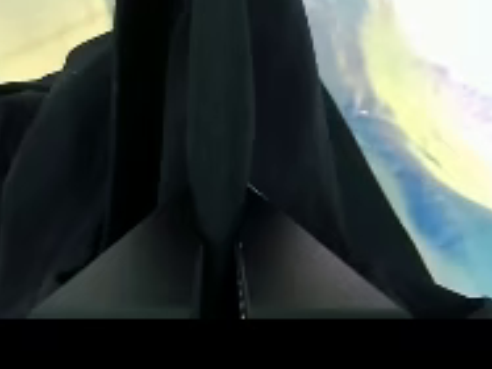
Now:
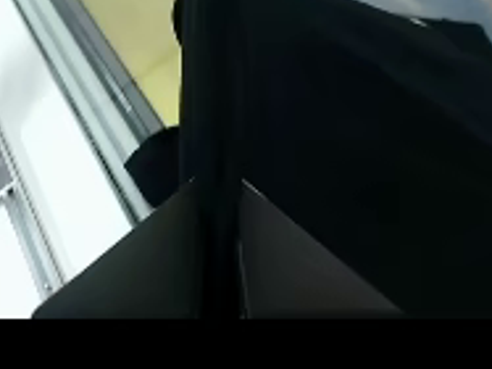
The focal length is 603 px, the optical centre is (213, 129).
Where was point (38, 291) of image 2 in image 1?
out of view
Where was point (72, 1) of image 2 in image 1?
out of view
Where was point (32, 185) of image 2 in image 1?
out of view
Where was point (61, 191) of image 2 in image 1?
out of view
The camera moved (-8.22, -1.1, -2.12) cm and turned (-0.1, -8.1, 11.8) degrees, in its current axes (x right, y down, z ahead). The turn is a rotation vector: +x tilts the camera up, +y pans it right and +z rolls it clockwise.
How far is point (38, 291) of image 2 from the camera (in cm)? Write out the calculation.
Match in image 1: out of view, so can't triangulate
Depth ~ 55.3 cm
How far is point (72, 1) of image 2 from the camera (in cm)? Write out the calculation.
Match in image 1: out of view, so can't triangulate
Depth ~ 76.3 cm
